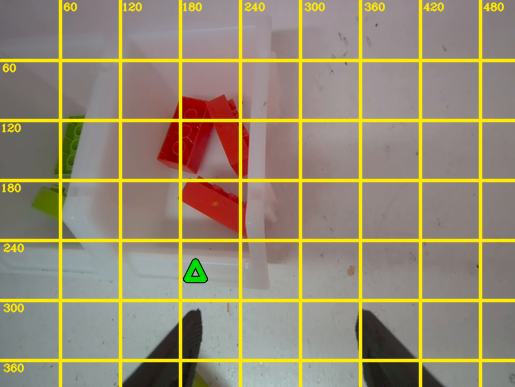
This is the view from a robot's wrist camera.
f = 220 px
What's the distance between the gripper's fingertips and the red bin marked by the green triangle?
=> About 90 millimetres
